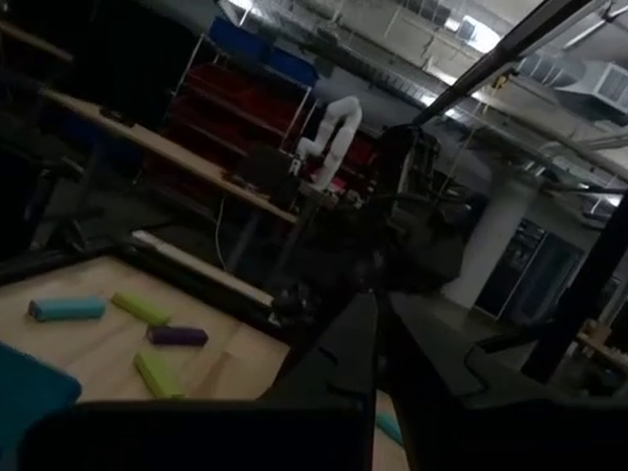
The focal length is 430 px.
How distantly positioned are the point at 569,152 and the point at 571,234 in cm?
91.1

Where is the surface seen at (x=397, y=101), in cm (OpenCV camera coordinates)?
(90.6, -145.2, 454.4)

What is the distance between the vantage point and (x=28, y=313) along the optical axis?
1.556 feet

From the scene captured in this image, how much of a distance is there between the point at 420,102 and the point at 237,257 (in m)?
2.699

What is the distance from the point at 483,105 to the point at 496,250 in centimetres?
158.9

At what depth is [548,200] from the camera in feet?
14.824

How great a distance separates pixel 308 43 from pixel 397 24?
0.959 meters

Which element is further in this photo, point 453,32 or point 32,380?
point 453,32

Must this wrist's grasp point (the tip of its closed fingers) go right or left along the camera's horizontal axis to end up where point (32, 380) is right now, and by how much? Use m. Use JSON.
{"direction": "left", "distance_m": 0.218}

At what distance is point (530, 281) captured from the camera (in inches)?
179.11

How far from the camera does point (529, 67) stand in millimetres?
3332

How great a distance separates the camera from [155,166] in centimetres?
365.0

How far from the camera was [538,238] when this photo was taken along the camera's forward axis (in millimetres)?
4546

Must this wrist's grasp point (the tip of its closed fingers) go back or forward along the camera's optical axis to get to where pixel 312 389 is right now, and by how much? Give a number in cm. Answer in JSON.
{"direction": "back", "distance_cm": 4.8}

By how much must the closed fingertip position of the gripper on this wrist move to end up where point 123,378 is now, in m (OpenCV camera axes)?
(-0.211, 0.127, 0.335)

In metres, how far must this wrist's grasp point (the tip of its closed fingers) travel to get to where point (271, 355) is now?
0.561

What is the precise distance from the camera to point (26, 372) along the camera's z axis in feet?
1.028

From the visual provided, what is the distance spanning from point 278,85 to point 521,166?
280.8cm

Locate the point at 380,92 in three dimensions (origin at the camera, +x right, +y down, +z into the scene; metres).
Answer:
(0.721, -1.550, 4.554)

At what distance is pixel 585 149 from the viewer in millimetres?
4046

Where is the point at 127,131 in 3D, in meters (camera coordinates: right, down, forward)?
(-1.191, -0.667, 2.795)

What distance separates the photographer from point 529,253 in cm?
455.8

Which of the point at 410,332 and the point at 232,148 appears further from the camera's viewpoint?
the point at 232,148

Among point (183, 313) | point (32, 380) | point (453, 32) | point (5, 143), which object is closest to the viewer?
point (32, 380)

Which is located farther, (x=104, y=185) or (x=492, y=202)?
(x=492, y=202)

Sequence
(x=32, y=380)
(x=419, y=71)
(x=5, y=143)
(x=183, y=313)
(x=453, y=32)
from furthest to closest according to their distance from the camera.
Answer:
(x=419, y=71)
(x=453, y=32)
(x=5, y=143)
(x=183, y=313)
(x=32, y=380)

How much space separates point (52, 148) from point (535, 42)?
3.447 metres
